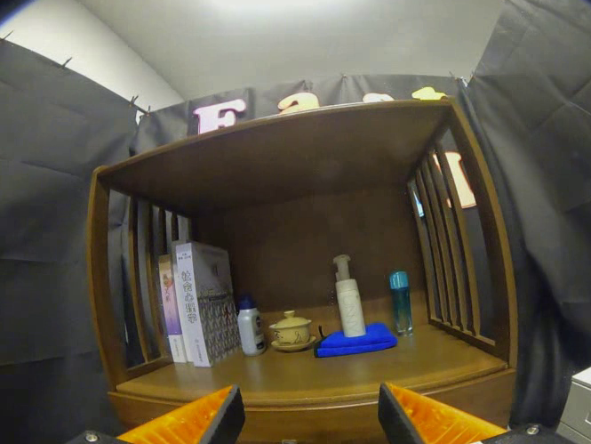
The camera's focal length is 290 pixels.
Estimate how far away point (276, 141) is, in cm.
38.4
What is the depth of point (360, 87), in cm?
113.3
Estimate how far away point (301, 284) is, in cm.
65.4
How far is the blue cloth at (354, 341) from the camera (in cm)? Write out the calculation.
True span ≈ 13.3 cm
Edges: (315, 350), (391, 333)
Span in the image = sqrt((391 - 315)^2 + (350 - 333)^2) = 78 px
Distance from the camera = focal length * true span / span in the image = 290 * 13.3 / 78 = 49.4 cm
